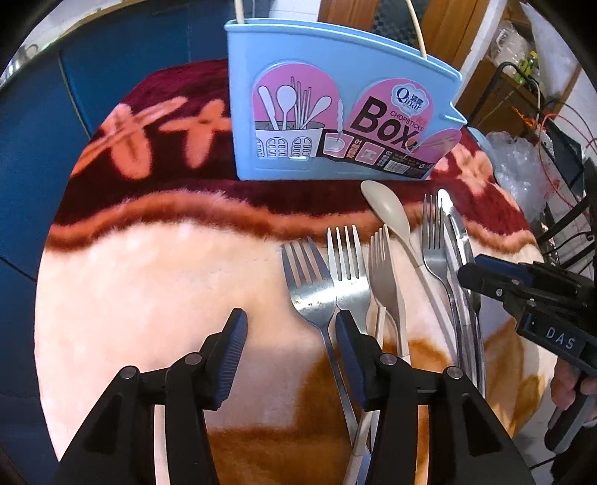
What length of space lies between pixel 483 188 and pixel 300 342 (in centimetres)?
28.4

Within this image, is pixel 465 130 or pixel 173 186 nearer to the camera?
pixel 173 186

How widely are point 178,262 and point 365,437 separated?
0.15 m

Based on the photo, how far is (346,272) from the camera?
137mm

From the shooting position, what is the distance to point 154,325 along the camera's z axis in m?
0.11

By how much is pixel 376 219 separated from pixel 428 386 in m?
0.12

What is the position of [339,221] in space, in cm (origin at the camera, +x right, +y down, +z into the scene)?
(3.1, -2.3, 15.3)

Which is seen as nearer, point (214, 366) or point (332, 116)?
point (214, 366)

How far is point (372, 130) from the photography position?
0.433ft

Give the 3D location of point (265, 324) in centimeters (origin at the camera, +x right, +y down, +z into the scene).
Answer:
(-1.5, 3.8, 12.1)

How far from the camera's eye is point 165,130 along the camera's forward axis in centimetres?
18.3

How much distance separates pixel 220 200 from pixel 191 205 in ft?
0.07

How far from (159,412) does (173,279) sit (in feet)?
0.27

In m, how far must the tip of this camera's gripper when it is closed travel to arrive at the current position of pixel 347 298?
0.03

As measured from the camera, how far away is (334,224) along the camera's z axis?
0.497ft

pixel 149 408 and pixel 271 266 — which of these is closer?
pixel 149 408

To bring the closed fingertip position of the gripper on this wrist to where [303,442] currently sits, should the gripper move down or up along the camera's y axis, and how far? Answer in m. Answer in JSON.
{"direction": "down", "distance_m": 0.067}

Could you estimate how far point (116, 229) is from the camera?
133 mm

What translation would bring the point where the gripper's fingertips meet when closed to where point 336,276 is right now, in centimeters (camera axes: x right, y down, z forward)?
(2.6, -2.2, 0.5)

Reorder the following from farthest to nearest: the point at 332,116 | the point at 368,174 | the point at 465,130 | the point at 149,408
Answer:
the point at 465,130, the point at 368,174, the point at 332,116, the point at 149,408

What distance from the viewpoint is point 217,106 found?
20.6 cm

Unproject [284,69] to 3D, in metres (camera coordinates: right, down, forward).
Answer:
(-0.005, -0.097, 0.091)

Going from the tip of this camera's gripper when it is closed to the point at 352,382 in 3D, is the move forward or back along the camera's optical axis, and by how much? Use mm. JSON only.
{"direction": "back", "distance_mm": 52}

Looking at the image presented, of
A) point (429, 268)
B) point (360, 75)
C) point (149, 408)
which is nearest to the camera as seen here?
point (149, 408)

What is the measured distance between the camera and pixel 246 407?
0.331 ft

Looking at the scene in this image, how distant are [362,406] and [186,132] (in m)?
0.24

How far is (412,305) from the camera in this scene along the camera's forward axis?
135mm
